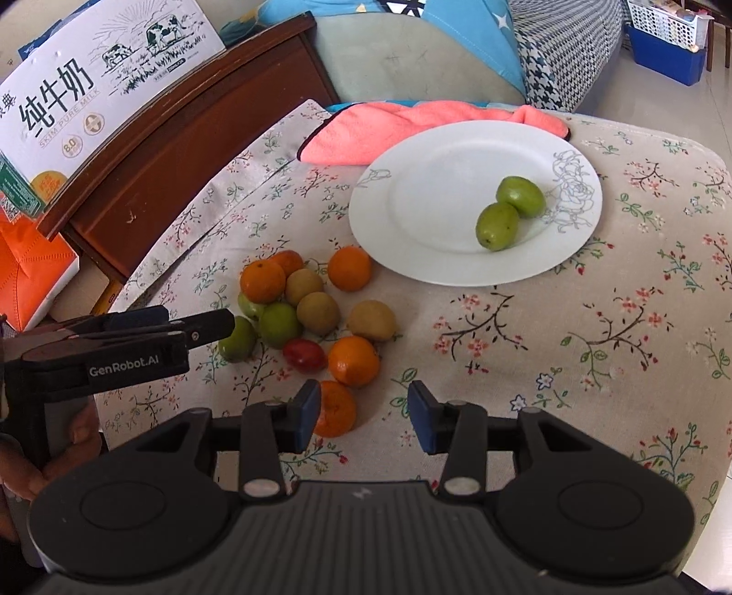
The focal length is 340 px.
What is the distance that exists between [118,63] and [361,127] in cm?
35.6

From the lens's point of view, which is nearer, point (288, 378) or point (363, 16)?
point (288, 378)

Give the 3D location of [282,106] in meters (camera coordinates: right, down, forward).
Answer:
(-0.120, -0.308, 0.446)

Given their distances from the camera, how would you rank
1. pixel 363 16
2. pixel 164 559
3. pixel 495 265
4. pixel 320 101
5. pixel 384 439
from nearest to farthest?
pixel 164 559 → pixel 384 439 → pixel 495 265 → pixel 363 16 → pixel 320 101

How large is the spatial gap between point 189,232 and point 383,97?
1.163ft

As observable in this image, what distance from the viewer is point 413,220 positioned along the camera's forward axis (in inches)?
10.05

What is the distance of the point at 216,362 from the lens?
0.846 ft

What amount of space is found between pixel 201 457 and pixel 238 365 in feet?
0.622

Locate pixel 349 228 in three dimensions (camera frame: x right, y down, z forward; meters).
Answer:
(-0.010, -0.067, 0.283)

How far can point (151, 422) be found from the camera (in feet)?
0.814

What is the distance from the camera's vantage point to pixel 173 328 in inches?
6.43

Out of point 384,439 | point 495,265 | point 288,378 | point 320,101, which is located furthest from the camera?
point 320,101

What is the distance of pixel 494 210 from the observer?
200 millimetres

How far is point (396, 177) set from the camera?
0.942 ft

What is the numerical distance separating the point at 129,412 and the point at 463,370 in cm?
30.1

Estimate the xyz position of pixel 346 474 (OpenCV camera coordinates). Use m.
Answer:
(-0.008, 0.092, 0.174)

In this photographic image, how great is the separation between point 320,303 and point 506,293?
0.389ft

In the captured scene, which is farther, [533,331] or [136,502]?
[533,331]

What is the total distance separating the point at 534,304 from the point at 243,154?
1.336 ft

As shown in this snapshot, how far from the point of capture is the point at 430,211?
10.05 inches

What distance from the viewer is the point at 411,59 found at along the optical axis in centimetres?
37.1

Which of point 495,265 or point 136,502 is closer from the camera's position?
point 136,502

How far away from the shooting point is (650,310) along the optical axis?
0.500 ft
